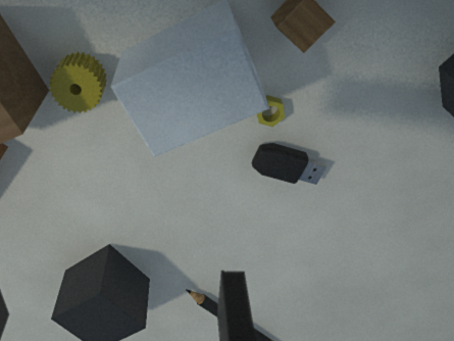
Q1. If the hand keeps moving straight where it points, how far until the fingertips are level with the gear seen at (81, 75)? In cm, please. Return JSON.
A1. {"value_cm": 11.9}

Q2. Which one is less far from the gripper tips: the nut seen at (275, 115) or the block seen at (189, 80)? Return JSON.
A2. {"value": "block"}

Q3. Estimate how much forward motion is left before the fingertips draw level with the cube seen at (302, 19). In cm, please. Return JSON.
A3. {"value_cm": 11.7}

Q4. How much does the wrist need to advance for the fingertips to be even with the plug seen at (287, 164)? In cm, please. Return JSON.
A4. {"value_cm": 12.2}

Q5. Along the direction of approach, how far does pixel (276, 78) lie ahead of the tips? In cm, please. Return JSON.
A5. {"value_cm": 13.3}

